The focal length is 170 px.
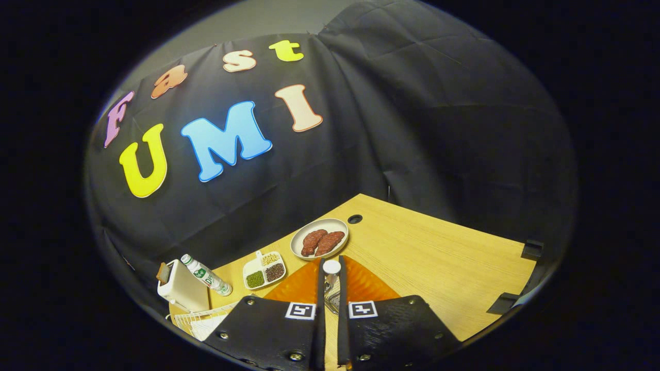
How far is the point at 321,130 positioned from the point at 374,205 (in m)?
0.490

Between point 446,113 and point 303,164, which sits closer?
point 446,113

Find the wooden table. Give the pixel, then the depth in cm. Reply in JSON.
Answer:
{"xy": [438, 263], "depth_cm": 27.5}

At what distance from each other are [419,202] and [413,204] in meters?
0.044

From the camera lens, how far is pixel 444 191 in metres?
0.677

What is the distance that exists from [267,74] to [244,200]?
73.2 cm

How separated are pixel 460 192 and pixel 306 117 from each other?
83.1 centimetres

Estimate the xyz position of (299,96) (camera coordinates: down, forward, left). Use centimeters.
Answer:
(-55.6, 71.0, 17.4)

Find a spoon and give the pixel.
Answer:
(331,268)

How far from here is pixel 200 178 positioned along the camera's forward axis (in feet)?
1.700

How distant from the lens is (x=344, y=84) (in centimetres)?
77.1

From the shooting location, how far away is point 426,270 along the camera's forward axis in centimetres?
27.3

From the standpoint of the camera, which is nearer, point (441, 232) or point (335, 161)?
point (441, 232)

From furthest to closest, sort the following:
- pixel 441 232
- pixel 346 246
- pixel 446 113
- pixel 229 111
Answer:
pixel 229 111
pixel 446 113
pixel 346 246
pixel 441 232

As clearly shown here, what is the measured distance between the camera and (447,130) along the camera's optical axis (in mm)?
535

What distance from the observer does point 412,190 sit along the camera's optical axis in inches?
31.91

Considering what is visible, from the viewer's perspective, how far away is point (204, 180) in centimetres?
53.0

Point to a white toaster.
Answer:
(180,290)

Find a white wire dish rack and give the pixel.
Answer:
[198, 319]

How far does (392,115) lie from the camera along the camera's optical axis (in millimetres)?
705

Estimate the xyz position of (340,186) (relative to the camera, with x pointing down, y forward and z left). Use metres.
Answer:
(-0.035, 0.856, -0.031)

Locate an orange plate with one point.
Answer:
[301,288]
